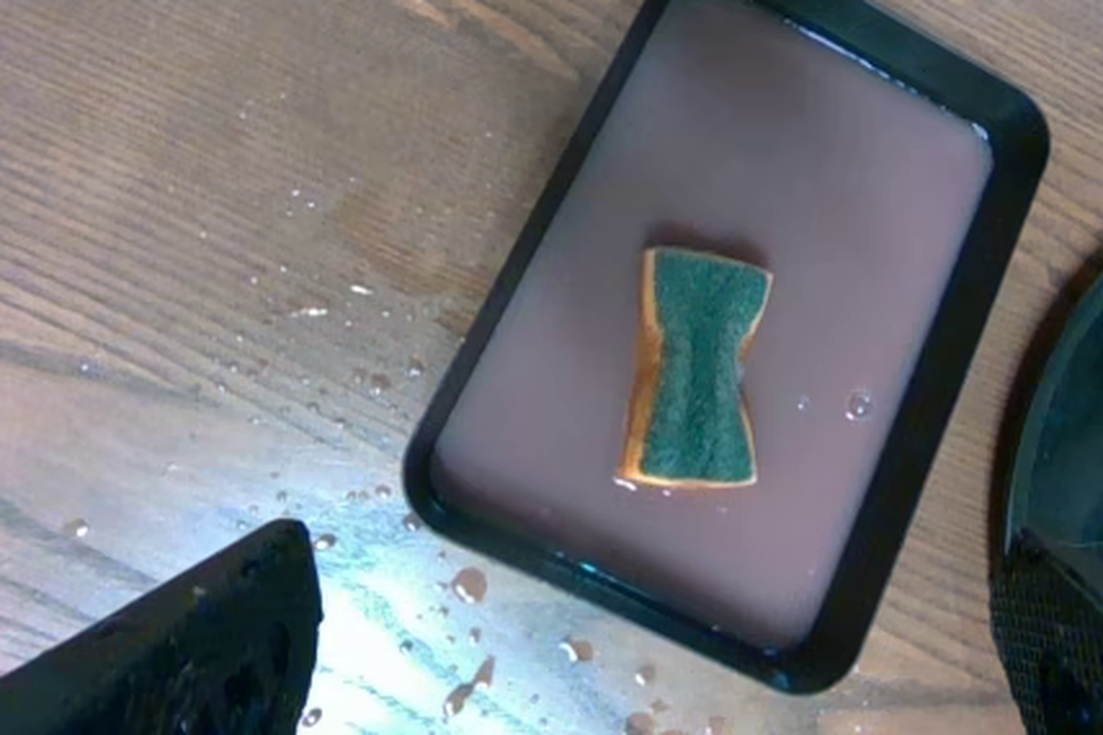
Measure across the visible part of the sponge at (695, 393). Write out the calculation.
Physical span ≈ 9.4 cm
Endpoints: (686, 486), (711, 255)
Apparent span = √((711 − 686)² + (486 − 255)²) = 232 px
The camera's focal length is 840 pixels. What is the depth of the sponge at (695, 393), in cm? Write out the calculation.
Distance from the camera = focal length × physical span ÷ apparent span = 840 × 9.4 ÷ 232 = 34.0 cm
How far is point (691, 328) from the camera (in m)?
0.345
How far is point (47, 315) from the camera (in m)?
0.313
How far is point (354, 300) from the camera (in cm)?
33.6
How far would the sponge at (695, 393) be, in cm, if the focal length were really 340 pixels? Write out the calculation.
Distance from the camera = focal length × physical span ÷ apparent span = 340 × 9.4 ÷ 232 = 13.8 cm
